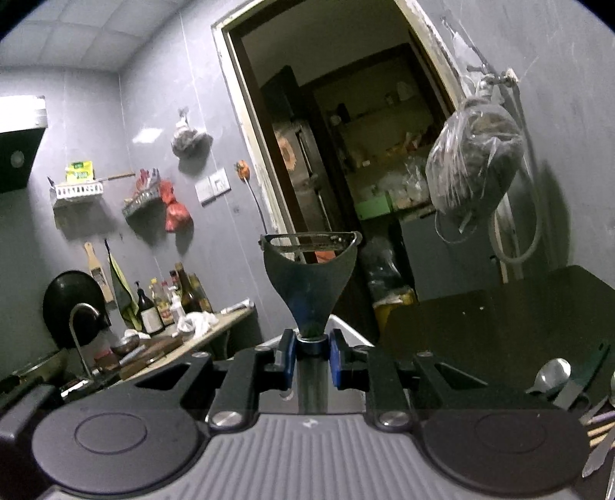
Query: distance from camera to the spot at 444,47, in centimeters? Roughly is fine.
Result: The distance from the camera to the spot at 444,47 is 61 cm.
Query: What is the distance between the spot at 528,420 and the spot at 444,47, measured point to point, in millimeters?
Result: Measured point to point, the spot at 528,420 and the spot at 444,47 are 975 mm apart.
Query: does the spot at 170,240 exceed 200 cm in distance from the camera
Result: nope
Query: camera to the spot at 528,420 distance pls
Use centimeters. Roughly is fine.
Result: Looking through the camera, the spot at 528,420 is about 5 cm away.
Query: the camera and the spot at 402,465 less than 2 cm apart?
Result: nope
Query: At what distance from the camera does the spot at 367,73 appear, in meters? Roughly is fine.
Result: The estimated depth of the spot at 367,73 from the camera is 1.84 m.
